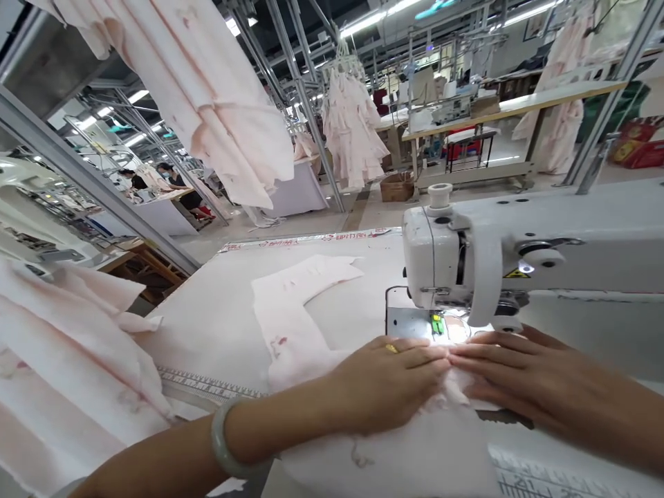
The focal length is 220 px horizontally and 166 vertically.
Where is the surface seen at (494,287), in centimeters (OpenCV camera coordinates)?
(9.1, 2.8, 13.9)

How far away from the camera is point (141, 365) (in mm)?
257

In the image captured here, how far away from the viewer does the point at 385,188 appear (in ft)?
7.451

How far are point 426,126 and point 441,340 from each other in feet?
6.760

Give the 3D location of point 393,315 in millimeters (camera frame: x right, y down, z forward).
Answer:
(89, 131, 344)

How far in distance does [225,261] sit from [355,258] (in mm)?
393

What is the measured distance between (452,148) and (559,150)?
36.41 inches

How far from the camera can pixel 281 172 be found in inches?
20.32

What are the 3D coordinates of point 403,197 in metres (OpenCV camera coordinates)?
(0.741, -0.730, 2.429)

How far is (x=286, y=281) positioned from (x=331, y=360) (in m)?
0.216

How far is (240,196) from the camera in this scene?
597 mm

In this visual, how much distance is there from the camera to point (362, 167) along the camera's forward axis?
2.146 metres

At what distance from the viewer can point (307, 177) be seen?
2233mm

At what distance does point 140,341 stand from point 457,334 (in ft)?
1.912

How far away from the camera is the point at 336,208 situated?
260.5 centimetres

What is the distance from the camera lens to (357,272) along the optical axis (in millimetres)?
440

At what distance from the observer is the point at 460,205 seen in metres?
0.195
